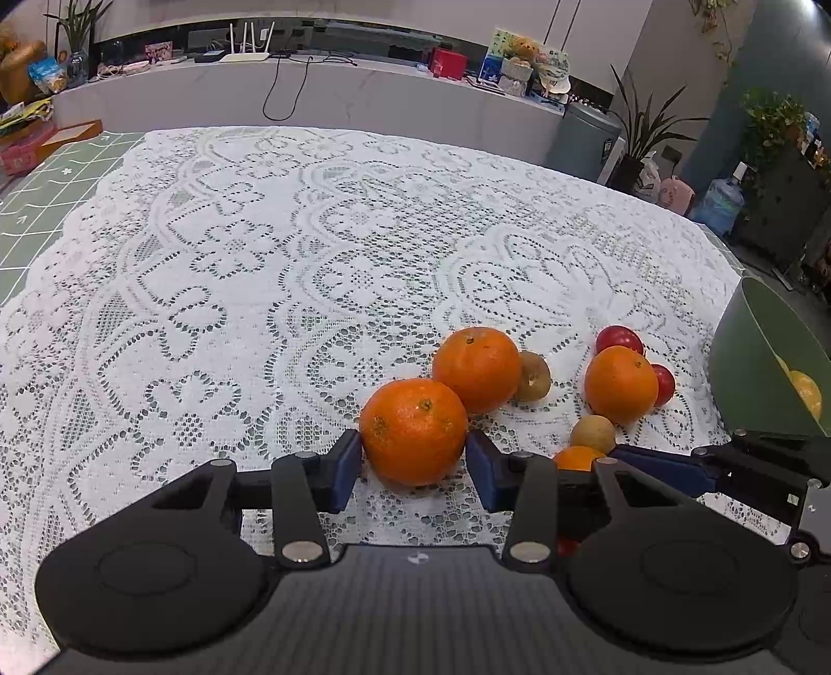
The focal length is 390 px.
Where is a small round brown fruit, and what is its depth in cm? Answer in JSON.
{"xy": [535, 380], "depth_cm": 20.0}
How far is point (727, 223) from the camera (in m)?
1.803
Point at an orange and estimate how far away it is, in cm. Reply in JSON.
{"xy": [414, 422], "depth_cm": 14.1}
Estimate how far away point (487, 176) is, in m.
0.415
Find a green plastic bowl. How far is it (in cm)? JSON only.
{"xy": [742, 378], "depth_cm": 20.6}
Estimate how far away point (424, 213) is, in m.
0.324
